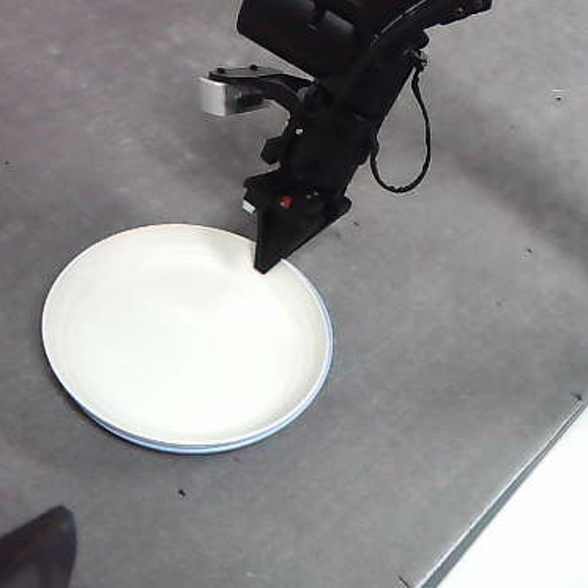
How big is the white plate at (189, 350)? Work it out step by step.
True span ≈ 20.6 cm
Edges: (43, 338), (331, 338)
Span in the image = 331 - 43 = 288 px
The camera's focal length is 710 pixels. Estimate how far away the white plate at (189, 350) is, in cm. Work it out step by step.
Depth = focal length × true span / span in the image = 710 × 20.6 / 288 = 50.8 cm
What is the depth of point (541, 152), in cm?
76.6
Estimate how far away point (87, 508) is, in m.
0.463
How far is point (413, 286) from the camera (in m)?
0.622
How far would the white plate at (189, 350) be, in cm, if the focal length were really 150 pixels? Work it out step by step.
Depth = focal length × true span / span in the image = 150 × 20.6 / 288 = 10.7 cm
